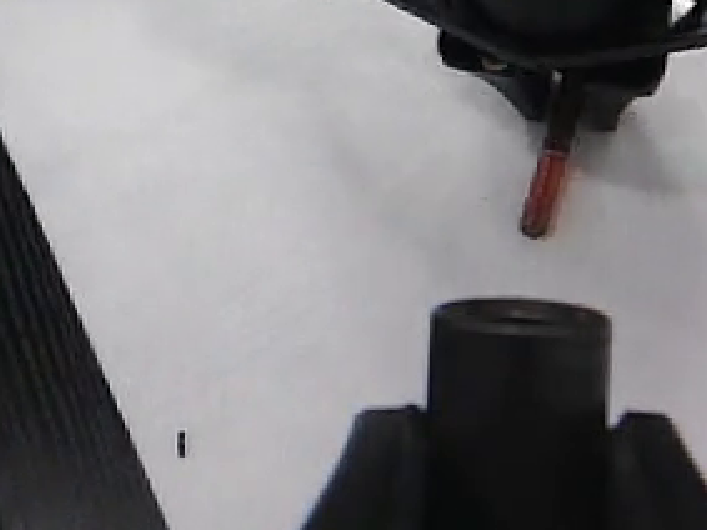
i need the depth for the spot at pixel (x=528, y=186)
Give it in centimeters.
Approximately 42.4 centimeters.
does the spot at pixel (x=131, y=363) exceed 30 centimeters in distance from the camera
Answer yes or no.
Yes.
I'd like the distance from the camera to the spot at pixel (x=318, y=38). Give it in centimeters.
Approximately 46.2 centimeters.
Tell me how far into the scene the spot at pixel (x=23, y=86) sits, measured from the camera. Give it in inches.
Approximately 18.6 inches.
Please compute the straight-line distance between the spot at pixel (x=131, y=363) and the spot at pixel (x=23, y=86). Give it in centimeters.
Approximately 12.2 centimeters.
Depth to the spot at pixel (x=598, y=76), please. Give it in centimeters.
Approximately 37.6 centimeters.
